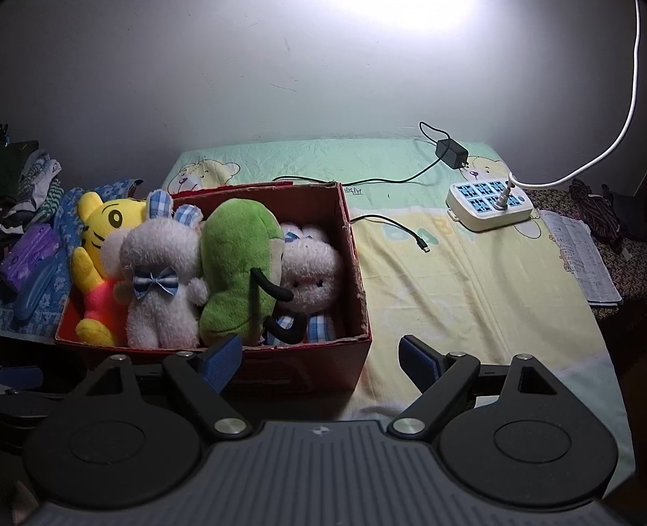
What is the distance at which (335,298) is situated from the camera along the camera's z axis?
297 millimetres

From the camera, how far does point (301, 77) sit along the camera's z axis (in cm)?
54.0

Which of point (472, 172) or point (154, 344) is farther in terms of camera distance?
point (472, 172)

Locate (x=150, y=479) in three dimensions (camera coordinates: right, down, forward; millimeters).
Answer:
(-29, 37, 36)

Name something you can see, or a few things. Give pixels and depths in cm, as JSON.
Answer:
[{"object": "red open-topped cardboard box", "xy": [307, 362], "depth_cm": 23.1}, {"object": "blue checked bow", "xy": [160, 280], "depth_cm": 22.3}, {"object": "black adapter", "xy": [451, 154], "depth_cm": 56.7}, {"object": "green plush", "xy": [237, 268], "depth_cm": 22.9}]

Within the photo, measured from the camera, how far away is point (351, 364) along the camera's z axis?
0.809 ft

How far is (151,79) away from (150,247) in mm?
521

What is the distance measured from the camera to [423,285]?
0.396 metres

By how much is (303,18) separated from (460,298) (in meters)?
0.560

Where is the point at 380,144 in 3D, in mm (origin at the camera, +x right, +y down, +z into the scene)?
(125, -260, 631)

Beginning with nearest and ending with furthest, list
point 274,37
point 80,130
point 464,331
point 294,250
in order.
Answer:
point 294,250, point 464,331, point 274,37, point 80,130

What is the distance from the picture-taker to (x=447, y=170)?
0.577 meters

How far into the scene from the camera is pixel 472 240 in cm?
45.1

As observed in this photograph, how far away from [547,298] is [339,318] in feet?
1.109

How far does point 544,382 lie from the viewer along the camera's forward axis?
0.068 m

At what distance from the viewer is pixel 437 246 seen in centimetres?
43.9

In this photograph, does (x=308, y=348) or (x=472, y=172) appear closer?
(x=308, y=348)

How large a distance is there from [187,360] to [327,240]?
275mm
